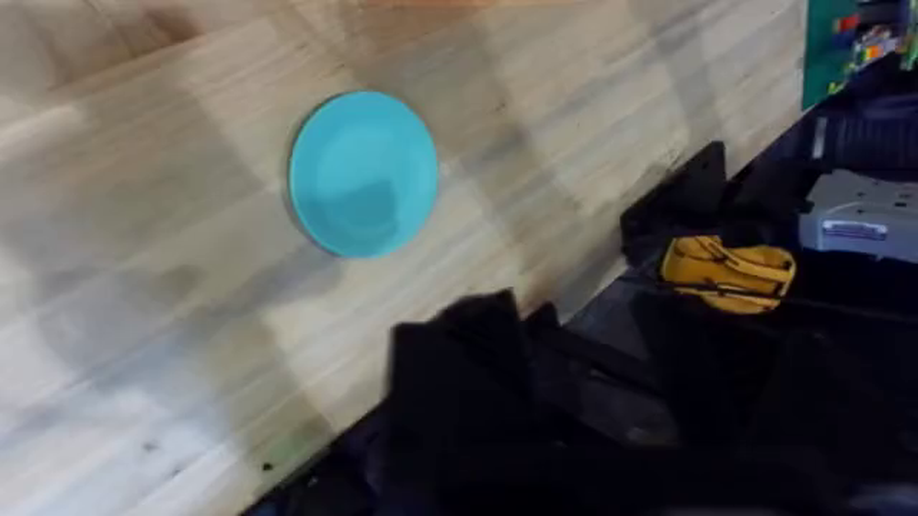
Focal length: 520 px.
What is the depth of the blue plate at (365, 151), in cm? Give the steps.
Real size: about 11.3 cm
Opposite edges: (363, 92), (363, 255)
Apparent size = 255 - 92 = 163 px
Distance = focal length * real size / apparent size = 520 * 11.3 / 163 = 36.0 cm
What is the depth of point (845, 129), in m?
1.501
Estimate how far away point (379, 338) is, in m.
0.415
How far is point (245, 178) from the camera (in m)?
0.325
